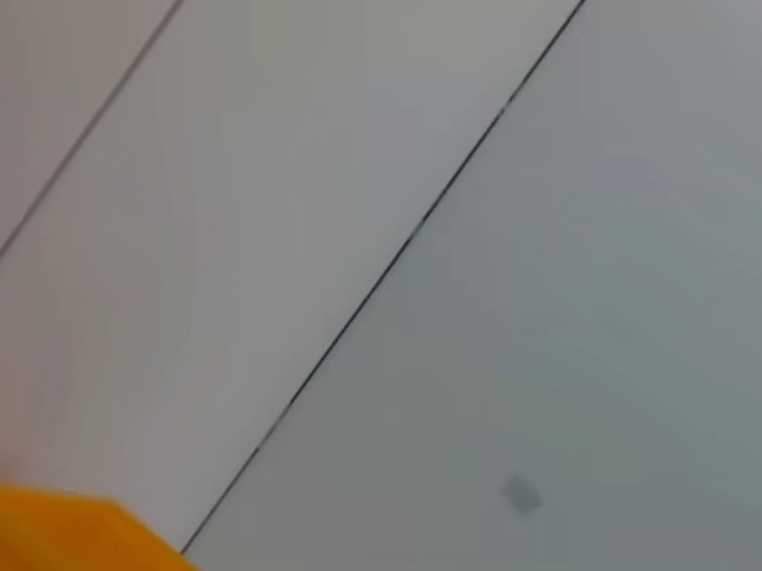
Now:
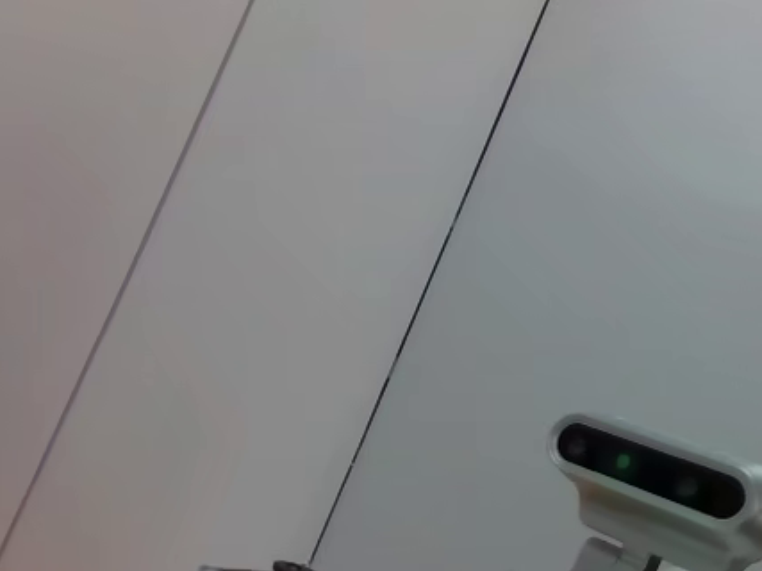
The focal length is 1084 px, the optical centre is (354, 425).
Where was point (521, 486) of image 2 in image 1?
[553, 375]
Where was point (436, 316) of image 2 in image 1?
[500, 147]
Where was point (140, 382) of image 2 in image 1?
[143, 169]
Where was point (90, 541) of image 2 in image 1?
[41, 359]
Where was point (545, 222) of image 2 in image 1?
[661, 60]
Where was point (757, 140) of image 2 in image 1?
out of view
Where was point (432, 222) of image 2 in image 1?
[529, 27]
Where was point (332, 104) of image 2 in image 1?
out of view
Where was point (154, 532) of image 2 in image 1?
[122, 356]
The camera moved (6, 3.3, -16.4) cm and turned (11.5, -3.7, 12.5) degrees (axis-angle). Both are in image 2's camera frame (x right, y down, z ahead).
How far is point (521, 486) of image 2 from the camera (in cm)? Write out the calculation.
In image 1: (553, 375)
Lens distortion: small
With the camera's turn undone = (553, 375) rotated by (-11.5, 3.7, -12.5) degrees = (636, 542)
Disparity in x = 636 - 521 = 115 px
Pixels from centre = 636 - 354 = 282 px
Depth = (focal length × move right - pixels from centre × move ahead) / disparity = (1084 × 6 - 282 × (-16.4)) / 115 = (6504 - (-4624.8)) / 115 = 11128.8 / 115 = 96.8 cm
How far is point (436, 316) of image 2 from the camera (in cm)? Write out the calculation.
In image 1: (500, 147)
Lens distortion: small
With the camera's turn undone = (500, 147) rotated by (-11.5, 3.7, -12.5) degrees = (527, 336)
Disparity in x = 527 - 436 = 91 px
Pixels from centre = 527 - 354 = 173 px
Depth = (focal length × move right - pixels from centre × move ahead) / disparity = (1084 × 6 - 173 × (-16.4)) / 91 = (6504 - (-2837.2)) / 91 = 9341.2 / 91 = 102.7 cm
